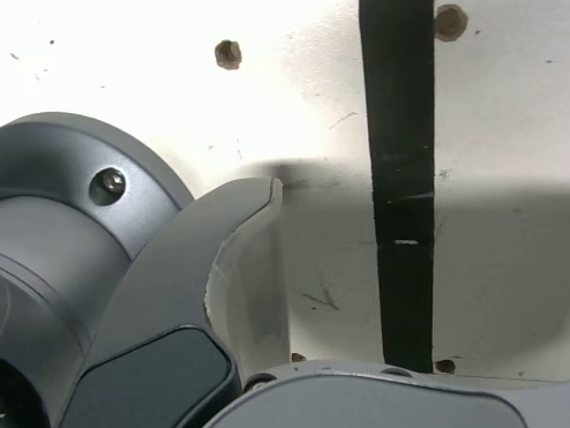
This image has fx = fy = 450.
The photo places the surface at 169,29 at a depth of 14 centimeters.
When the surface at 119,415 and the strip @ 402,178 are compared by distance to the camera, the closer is the surface at 119,415.
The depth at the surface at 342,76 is 14 centimeters.
